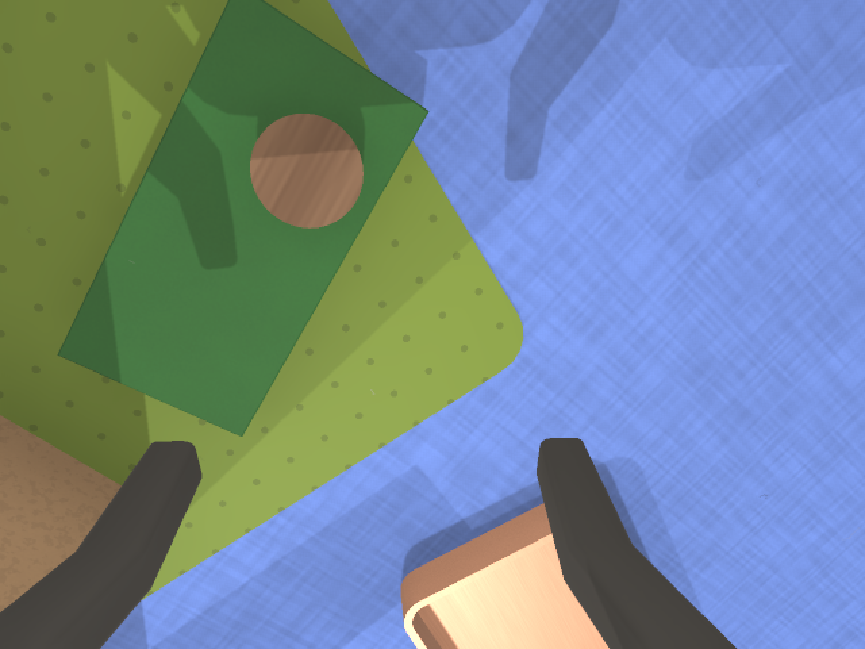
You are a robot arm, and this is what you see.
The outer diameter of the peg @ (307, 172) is 1.1 inches.
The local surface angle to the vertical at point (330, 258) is 90°.
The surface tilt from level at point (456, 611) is 0°.
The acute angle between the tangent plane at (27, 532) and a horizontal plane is 90°.
